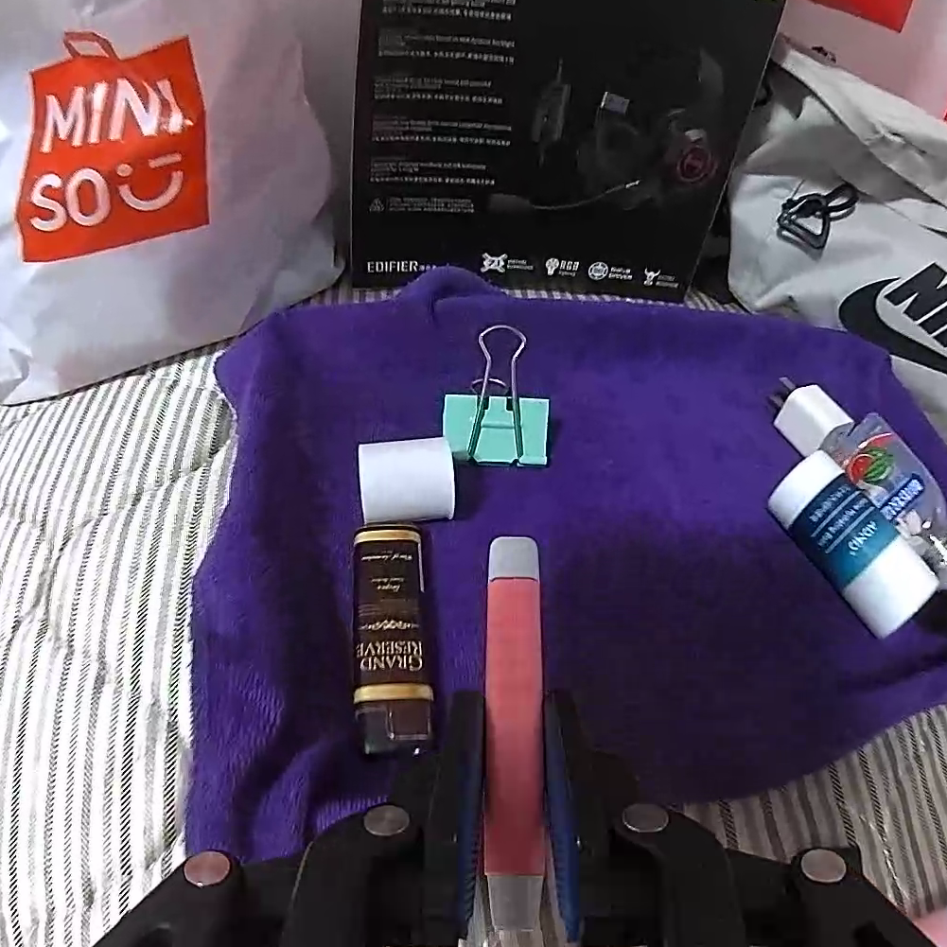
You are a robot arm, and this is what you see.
Which half of the photo, left or right, would you crop off to keep the part of the purple towel near (661,585)?
left
If the white roll were pushed straight toward the blue-and-white bottle near (850,537), which way would it move from the camera's view, right or left?
right
If the picture were rotated 90 degrees to the right, would the brown tube sit above or below the blue-and-white bottle near (850,537)?
above
Is more or less of the grey Nike bag near (945,301) found on the photo's left half than on its right half?
less
